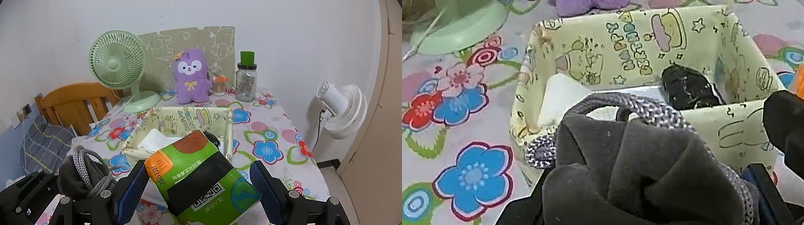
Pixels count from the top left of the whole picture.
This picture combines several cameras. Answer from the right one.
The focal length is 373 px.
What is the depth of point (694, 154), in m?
0.073
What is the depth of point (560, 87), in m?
0.308
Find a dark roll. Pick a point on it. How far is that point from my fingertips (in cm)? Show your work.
Where the fingertips would meet: at (653, 167), depth ≈ 13.1 cm
Dark roll: at (689, 87), depth ≈ 34.9 cm
Forward = object depth - fingertip depth = 34.9 - 13.1 = 21.8 cm
Right of the fingertips ≈ 3.4 cm
Down from the fingertips ≈ -1.9 cm
Total distance = √(forward² + right² + down²) = √(21.8² + 3.4² + (-1.9)²) = 22.1 cm
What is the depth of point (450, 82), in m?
0.431
